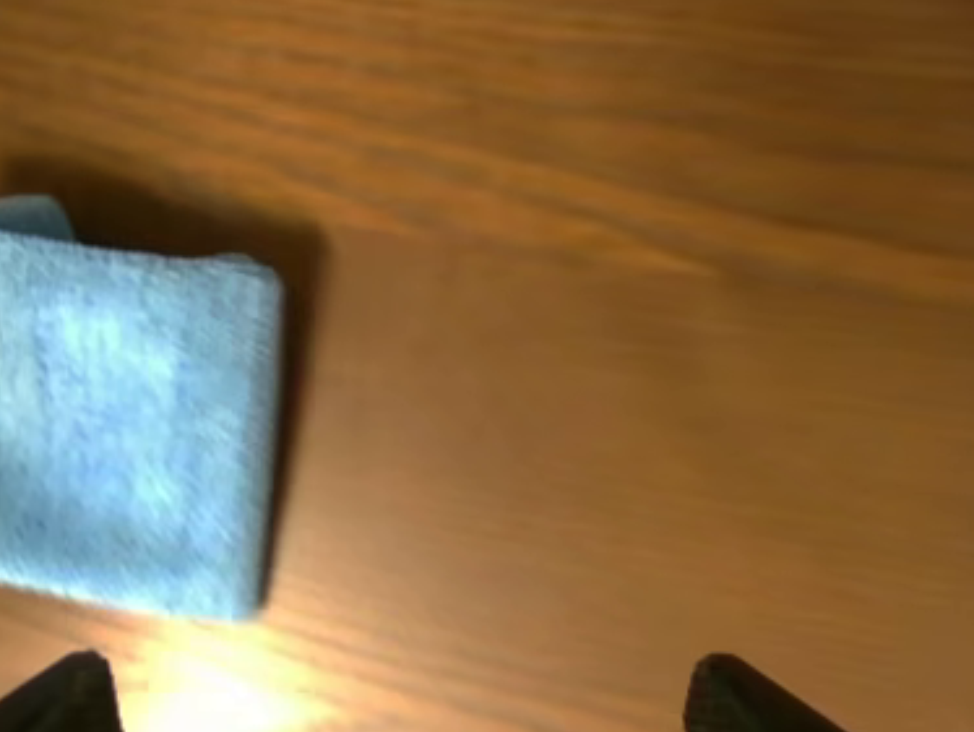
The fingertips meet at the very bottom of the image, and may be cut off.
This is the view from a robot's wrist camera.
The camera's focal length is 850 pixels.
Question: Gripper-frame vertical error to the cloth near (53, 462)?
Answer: 74 mm down.

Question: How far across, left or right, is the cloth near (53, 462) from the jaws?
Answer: 125 mm left.

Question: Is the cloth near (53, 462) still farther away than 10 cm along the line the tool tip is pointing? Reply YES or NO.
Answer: YES.

